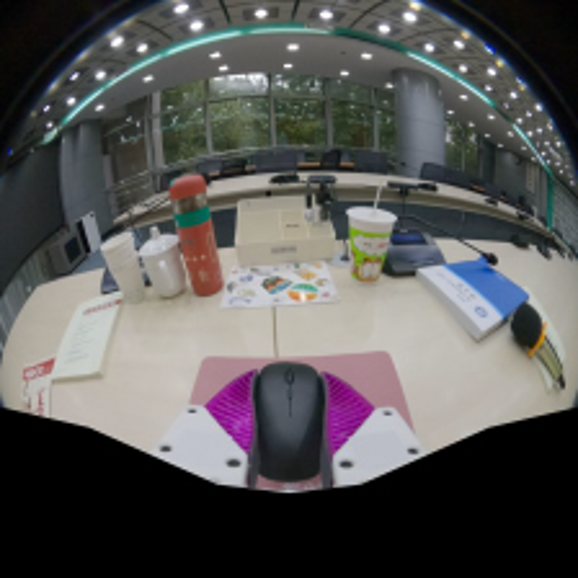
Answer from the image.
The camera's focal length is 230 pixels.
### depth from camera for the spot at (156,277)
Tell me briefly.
Approximately 38.0 centimeters.

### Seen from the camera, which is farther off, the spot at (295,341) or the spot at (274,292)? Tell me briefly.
The spot at (274,292) is further away.

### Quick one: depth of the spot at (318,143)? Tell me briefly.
442.5 centimeters, roughly.

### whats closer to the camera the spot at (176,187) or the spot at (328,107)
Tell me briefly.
The spot at (176,187), I think.

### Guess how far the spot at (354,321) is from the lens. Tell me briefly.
It's about 34.3 centimeters away.

